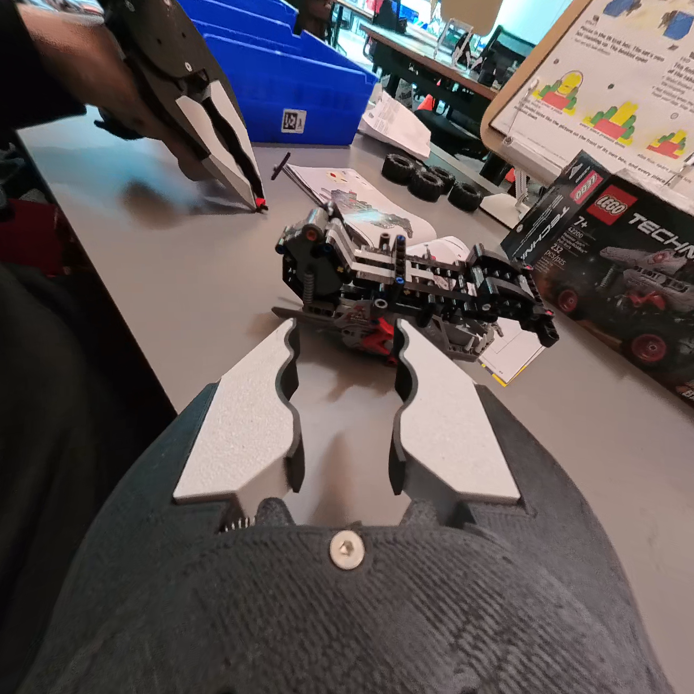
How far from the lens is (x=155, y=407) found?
0.180 metres

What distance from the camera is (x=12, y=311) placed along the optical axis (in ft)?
0.606

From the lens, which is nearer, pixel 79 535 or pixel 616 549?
pixel 79 535

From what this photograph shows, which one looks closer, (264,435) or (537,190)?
(264,435)

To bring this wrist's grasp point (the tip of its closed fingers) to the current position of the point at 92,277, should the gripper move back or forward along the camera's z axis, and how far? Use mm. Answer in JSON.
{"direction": "forward", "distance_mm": 83}

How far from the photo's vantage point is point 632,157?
38.0 cm

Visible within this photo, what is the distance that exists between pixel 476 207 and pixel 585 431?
0.404 meters

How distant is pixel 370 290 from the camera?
195 millimetres

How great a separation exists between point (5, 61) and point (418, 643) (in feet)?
1.287

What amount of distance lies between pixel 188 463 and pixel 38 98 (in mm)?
349

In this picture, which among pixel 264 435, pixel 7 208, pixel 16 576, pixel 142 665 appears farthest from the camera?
pixel 7 208

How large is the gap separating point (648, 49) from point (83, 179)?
2.202 ft

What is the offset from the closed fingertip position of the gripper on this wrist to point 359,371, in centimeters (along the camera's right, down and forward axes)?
(1.0, 3.4, 7.5)

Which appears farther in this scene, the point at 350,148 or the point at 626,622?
the point at 350,148

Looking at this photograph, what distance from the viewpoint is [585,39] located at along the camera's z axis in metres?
0.401

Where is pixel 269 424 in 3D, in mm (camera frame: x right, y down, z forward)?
(-21, 21, 78)

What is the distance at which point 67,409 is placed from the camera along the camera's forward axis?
0.162 metres

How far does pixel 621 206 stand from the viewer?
306 mm

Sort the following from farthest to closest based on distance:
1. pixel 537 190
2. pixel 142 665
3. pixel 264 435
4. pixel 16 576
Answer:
pixel 537 190 → pixel 16 576 → pixel 264 435 → pixel 142 665

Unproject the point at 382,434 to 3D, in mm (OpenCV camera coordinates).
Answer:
(24, 60, 200)

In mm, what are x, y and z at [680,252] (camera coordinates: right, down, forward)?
(333, -94, 291)

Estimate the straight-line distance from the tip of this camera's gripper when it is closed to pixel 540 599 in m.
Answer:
0.124

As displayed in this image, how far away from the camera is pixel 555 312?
0.379 m

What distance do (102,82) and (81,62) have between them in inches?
0.55

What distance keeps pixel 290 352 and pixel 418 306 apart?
11.2cm

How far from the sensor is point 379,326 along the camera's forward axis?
7.80 inches

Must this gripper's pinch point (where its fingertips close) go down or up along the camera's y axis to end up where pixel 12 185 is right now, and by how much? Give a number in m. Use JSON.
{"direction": "up", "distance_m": 0.533}
